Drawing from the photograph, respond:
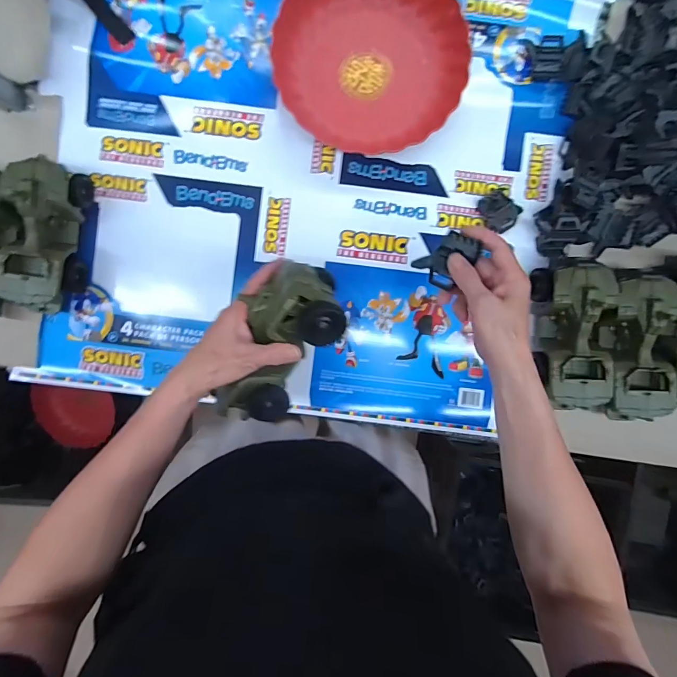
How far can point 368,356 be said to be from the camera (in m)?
0.548

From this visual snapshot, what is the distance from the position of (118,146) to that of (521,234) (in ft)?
1.847

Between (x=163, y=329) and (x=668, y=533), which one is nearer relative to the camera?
(x=163, y=329)

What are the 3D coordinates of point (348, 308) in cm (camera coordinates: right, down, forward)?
(1.3, -4.4, 53.7)

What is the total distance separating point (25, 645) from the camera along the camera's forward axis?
0.847ft

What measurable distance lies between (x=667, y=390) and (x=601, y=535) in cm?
25.8

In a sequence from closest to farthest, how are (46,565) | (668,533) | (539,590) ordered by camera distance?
(46,565)
(539,590)
(668,533)

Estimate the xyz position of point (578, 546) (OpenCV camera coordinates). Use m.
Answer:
(0.195, 0.168, 0.339)

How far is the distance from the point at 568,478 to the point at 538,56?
1.718ft

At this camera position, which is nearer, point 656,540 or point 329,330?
point 329,330

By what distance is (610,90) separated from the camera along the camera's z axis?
0.480 meters

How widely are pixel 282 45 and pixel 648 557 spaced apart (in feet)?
5.372

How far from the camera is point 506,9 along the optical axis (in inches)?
19.71

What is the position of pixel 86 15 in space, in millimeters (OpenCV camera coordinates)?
(-335, -430, 467)

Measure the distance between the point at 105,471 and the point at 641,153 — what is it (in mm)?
672

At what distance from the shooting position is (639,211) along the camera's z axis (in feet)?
1.719

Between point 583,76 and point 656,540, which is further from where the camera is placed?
point 656,540

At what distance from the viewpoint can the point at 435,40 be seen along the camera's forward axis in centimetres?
49.0

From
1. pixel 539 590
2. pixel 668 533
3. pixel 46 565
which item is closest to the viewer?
pixel 46 565

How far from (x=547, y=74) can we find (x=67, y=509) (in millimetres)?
717

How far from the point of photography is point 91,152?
48.9 cm

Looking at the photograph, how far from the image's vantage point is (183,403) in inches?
13.66

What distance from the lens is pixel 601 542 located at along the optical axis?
1.138 ft
